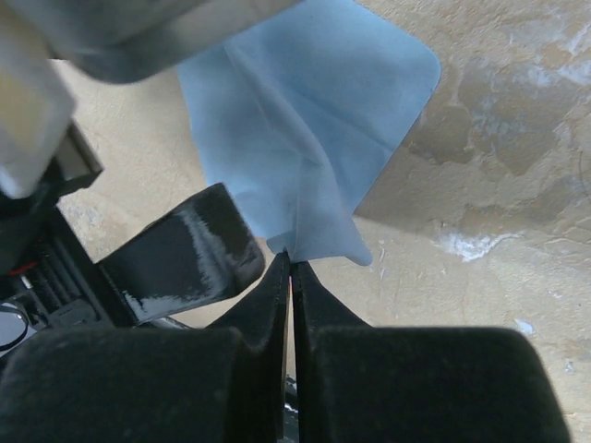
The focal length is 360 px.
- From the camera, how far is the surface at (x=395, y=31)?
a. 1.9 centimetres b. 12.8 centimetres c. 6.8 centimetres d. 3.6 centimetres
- b
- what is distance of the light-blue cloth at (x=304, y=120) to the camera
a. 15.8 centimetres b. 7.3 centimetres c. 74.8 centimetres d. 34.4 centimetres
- a
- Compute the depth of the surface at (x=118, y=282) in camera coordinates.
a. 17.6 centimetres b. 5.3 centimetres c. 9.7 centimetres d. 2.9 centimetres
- c
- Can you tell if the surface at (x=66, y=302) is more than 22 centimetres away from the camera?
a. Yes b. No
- b
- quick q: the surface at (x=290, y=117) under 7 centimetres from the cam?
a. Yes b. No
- b
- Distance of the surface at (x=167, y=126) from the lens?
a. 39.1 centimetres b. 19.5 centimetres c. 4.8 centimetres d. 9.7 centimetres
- b
